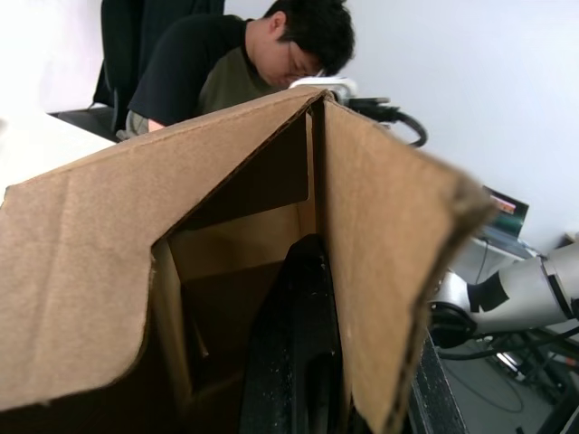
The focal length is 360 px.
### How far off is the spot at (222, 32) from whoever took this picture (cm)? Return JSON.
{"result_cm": 88.6}

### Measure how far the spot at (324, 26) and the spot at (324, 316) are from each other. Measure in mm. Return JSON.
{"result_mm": 915}

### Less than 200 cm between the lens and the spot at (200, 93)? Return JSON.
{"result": true}

